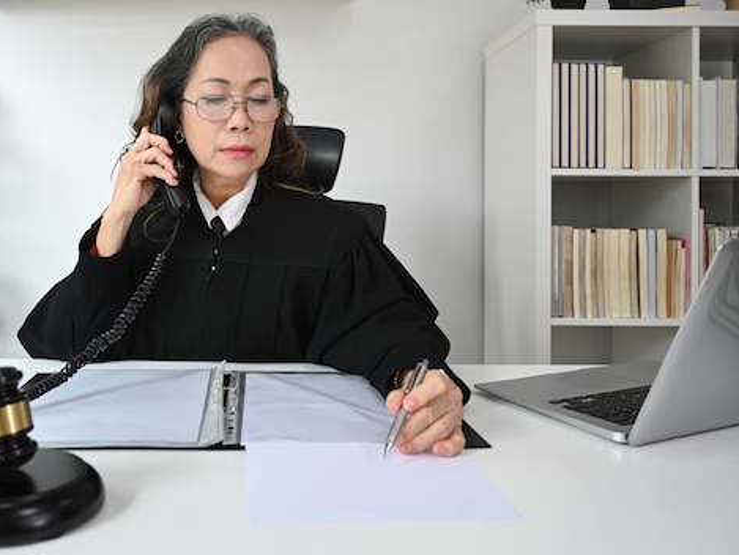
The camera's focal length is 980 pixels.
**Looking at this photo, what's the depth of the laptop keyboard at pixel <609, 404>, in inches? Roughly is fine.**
Somewhere near 45 inches.

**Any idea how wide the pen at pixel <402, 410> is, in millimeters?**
That'd be about 9 millimeters.

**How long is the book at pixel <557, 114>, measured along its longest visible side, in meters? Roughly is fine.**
About 0.24 meters, I think.

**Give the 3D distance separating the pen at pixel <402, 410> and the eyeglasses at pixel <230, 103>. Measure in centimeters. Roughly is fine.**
Looks like 72 centimeters.

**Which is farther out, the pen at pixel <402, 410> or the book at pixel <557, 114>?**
The book is farther.

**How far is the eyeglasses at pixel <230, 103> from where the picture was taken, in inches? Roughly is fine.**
I'd estimate 62 inches.

